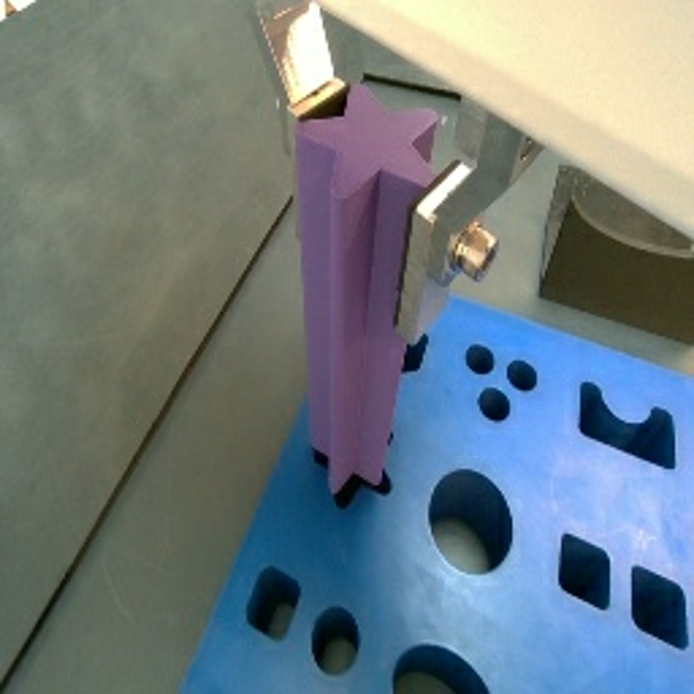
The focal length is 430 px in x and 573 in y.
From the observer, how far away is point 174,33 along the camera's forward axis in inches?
14.70

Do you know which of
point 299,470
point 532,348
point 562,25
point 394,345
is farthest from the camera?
point 532,348

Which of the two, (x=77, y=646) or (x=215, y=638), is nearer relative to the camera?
(x=215, y=638)

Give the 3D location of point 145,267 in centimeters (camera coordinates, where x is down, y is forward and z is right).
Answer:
(-4.8, 32.5, -14.9)

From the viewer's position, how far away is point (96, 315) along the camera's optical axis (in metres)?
0.29

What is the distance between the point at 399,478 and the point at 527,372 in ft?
0.34

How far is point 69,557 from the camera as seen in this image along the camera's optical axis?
0.867 feet

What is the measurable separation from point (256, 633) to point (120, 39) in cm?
34.7

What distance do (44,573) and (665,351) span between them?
456 millimetres

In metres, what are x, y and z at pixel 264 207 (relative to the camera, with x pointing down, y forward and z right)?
(-0.105, 0.418, -0.073)

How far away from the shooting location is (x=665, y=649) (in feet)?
0.63

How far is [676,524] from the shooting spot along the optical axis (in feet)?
0.72

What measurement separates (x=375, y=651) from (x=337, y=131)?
171 mm

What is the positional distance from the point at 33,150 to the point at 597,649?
394 millimetres

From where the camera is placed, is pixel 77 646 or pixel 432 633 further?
pixel 77 646

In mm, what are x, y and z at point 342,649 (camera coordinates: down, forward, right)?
(124, 233, 2)

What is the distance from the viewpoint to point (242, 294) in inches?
15.11

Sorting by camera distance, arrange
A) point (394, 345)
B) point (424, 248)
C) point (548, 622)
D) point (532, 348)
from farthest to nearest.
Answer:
1. point (532, 348)
2. point (548, 622)
3. point (394, 345)
4. point (424, 248)

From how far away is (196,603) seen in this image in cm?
25.8

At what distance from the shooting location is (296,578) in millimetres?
214

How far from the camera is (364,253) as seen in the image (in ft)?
0.42

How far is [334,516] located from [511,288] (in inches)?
9.32

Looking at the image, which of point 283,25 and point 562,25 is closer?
point 562,25
